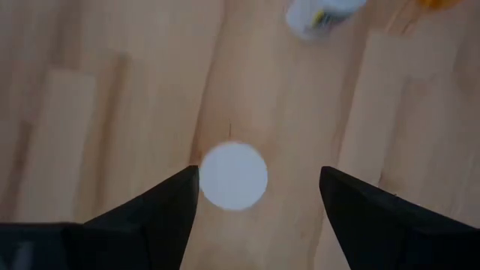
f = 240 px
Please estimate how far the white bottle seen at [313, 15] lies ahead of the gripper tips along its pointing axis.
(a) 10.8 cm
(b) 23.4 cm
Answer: a
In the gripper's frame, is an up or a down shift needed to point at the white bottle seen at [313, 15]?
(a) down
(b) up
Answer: b
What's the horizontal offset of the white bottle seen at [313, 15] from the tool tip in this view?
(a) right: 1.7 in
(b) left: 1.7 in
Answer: a
